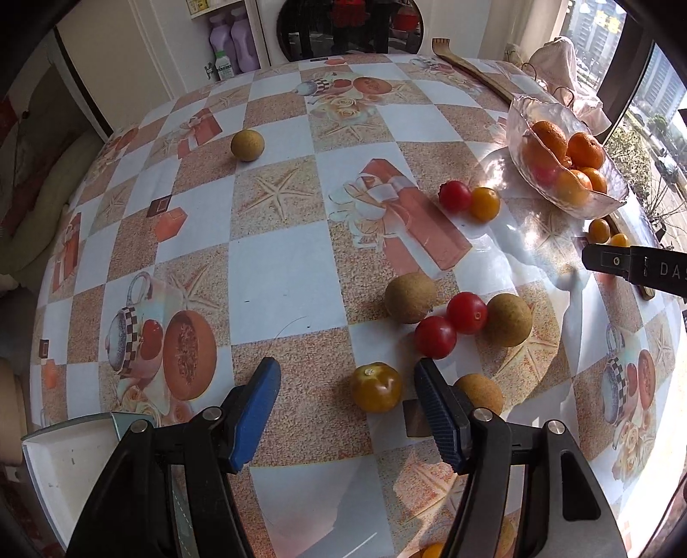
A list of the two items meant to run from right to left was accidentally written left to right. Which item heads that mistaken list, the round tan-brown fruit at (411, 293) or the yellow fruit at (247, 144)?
The yellow fruit.
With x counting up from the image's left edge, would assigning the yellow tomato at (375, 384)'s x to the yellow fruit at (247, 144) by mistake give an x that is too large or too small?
Too large.
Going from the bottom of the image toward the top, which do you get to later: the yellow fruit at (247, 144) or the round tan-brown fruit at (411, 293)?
The yellow fruit.
